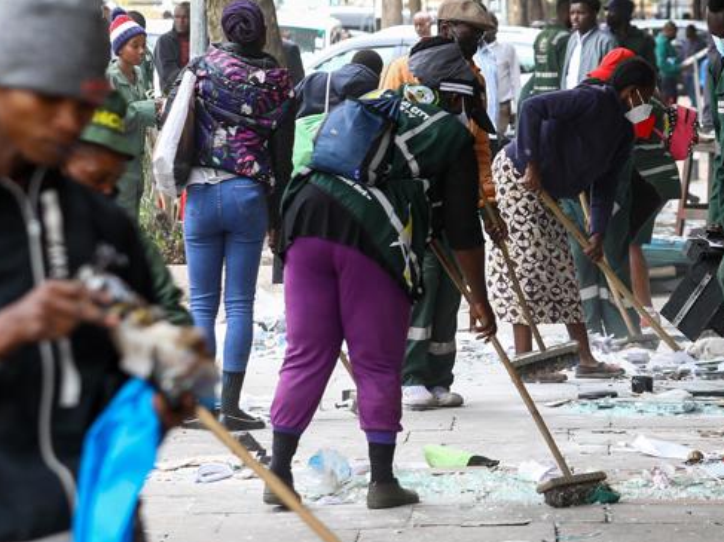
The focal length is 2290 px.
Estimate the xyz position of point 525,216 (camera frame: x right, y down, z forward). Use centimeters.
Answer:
(89, -30, 1255)

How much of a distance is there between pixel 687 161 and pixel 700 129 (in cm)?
563

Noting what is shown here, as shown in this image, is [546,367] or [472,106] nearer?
[472,106]

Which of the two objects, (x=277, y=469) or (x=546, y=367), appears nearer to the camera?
(x=277, y=469)

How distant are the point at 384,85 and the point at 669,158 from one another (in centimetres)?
466

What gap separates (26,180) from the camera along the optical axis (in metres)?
3.80

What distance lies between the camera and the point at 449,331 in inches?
468

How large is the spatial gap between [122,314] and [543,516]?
5.41m

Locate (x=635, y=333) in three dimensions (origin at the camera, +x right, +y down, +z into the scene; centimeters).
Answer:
(164, 37, 1366)

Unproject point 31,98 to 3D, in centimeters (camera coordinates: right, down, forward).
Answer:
(-52, -27, 368)

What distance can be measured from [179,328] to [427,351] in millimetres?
8152

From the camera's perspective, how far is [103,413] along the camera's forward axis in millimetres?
3820

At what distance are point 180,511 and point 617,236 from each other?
5.19 metres

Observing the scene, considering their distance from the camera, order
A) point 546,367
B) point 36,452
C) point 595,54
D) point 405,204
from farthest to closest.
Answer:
1. point 595,54
2. point 546,367
3. point 405,204
4. point 36,452

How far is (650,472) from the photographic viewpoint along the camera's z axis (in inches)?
381

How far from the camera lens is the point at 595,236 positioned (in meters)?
12.6

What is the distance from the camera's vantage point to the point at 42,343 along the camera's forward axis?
12.2 ft

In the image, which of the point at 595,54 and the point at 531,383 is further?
the point at 595,54

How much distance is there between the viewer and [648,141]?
13.9 metres

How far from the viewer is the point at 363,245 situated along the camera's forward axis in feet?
27.9

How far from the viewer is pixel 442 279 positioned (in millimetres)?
11547

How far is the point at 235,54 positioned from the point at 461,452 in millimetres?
2104

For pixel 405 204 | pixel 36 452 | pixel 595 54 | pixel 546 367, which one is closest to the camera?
pixel 36 452
